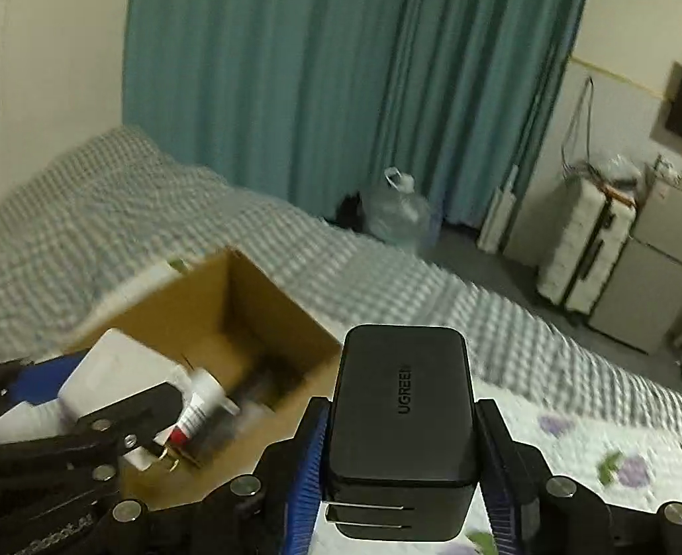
how far away is the spot at (499, 184) from the camera in this shot
Measure in cm. Roughly is fine. -> Roughly 208 cm.
Find the cardboard box and give the pixel. -> (245, 288)
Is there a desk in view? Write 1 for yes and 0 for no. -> 0
Depth estimate for the spot at (635, 236), please. Measure in cm. Roughly is fine. -> About 138 cm.
